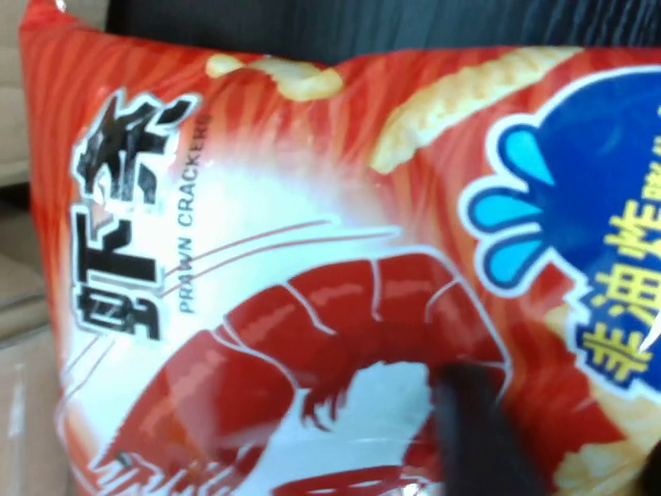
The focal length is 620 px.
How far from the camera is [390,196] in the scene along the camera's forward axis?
106 mm

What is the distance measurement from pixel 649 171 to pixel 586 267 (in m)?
0.017

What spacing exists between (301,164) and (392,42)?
2.68 inches

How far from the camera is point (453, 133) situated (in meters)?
0.102

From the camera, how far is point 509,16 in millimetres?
148

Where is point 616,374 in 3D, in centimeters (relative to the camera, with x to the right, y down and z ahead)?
(4.4, 1.8, 9.5)

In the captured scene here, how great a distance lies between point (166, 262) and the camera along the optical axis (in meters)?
0.120

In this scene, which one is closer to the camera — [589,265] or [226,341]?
[589,265]

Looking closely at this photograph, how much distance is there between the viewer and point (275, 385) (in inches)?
4.61

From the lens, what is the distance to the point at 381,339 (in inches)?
4.31

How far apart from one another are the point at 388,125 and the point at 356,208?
0.60 inches

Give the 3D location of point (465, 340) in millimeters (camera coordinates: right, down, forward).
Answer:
(23, 14, 104)

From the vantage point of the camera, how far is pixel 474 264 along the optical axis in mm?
102

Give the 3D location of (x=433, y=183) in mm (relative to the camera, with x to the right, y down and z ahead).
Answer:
(18, -12, 103)

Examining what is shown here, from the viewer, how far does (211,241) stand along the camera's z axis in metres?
0.116

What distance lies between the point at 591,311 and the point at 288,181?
5.4 centimetres

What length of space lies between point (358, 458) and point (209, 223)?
52mm

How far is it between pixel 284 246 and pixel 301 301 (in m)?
0.010

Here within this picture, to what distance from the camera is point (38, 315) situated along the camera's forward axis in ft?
0.562

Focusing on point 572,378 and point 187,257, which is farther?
point 187,257
